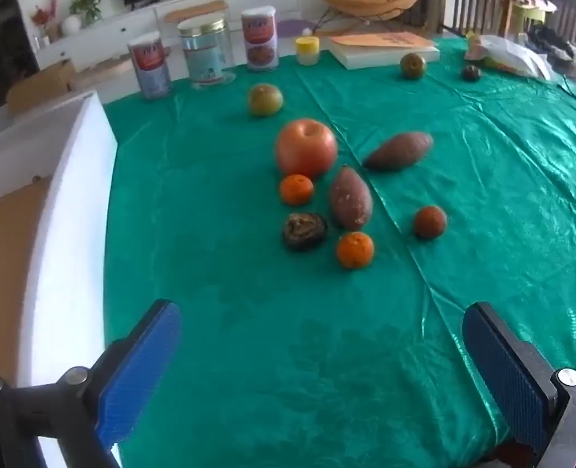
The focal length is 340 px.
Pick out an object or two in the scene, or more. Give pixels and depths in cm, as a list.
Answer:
- white box (71, 194): 28.4 cm
- red apple (305, 147): 34.4 cm
- dark shrivelled fruit (304, 230): 30.6 cm
- book (380, 53): 56.5 cm
- green tablecloth (270, 338): 26.5 cm
- green-brown pear (265, 99): 45.6 cm

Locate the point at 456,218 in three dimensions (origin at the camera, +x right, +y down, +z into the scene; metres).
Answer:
(0.172, -0.014, 0.319)

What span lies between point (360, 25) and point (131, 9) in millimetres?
1948

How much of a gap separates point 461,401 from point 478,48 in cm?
65.4

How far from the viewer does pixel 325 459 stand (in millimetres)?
198

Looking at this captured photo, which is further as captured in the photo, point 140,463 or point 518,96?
point 518,96

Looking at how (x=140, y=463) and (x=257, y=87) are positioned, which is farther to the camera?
(x=257, y=87)

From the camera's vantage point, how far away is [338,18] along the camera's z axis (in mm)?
2333

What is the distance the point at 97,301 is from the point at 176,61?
240.2 cm

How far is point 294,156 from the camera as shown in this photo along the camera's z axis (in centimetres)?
35.0

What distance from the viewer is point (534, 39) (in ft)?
2.322

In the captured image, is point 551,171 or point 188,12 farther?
point 188,12

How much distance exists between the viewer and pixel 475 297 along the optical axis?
26.1 centimetres

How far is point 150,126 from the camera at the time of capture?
1.675 feet

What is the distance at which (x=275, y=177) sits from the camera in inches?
15.37

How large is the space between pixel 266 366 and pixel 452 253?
194 millimetres

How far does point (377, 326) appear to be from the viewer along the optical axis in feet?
0.852

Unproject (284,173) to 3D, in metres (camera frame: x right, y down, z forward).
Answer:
(-0.004, -0.066, 0.371)
